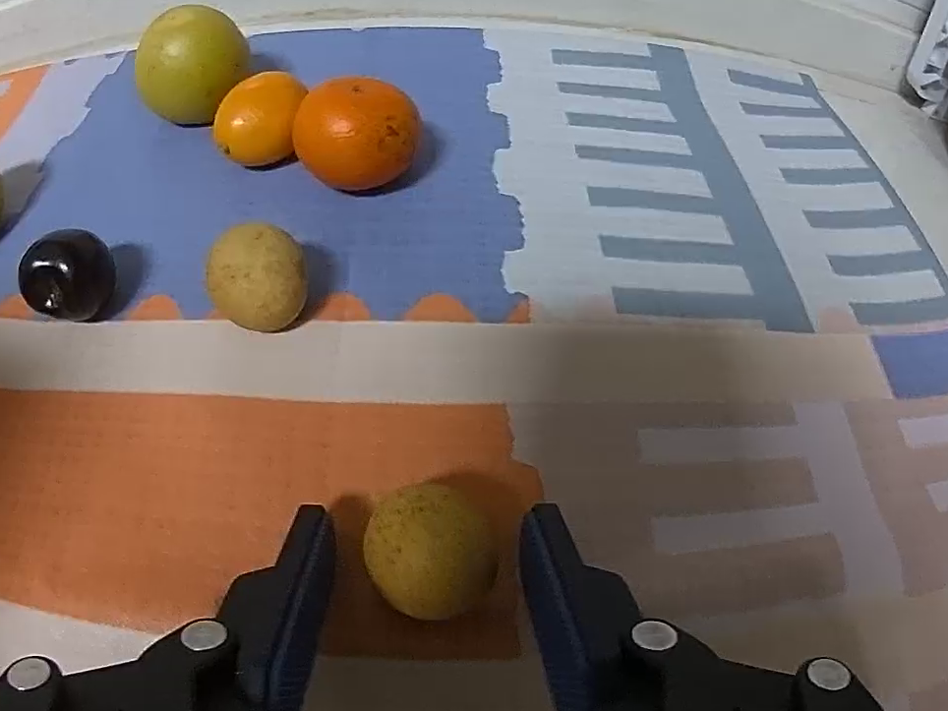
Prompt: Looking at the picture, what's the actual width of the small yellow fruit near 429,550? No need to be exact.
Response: About 0.03 metres.

